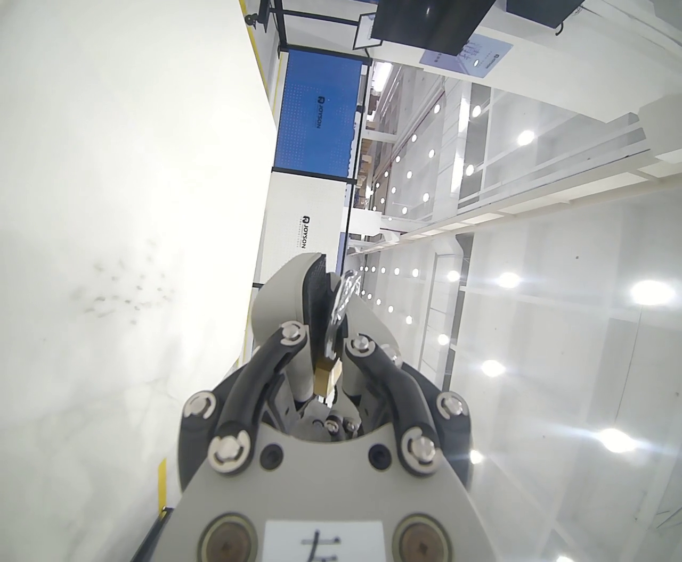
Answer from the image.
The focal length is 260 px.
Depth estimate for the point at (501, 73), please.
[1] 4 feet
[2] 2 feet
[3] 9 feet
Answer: 3
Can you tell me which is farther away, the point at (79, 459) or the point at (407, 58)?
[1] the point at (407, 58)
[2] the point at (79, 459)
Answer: 1
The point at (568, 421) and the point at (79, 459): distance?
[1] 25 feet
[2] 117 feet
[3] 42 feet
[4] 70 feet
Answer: 1
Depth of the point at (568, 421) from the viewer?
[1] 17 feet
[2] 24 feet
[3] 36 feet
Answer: 1
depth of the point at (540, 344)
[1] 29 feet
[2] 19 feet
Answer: 2
